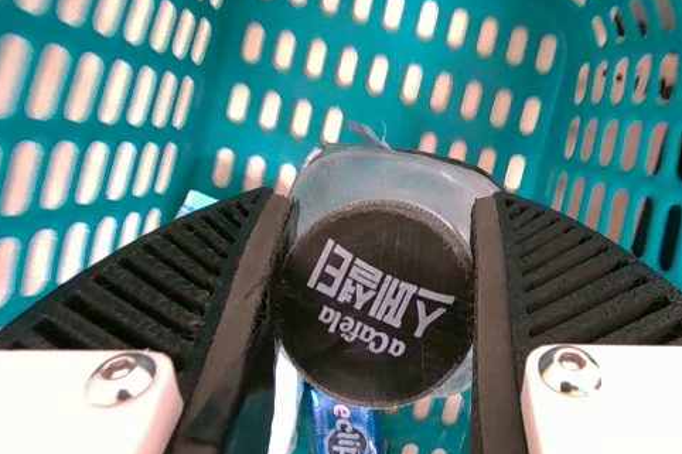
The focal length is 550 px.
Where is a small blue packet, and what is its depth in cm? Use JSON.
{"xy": [345, 430], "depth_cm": 30.2}
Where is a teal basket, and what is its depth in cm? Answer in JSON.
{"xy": [607, 16], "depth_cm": 27.5}
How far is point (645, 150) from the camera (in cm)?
23.1
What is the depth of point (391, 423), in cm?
32.8
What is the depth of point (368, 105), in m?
0.316
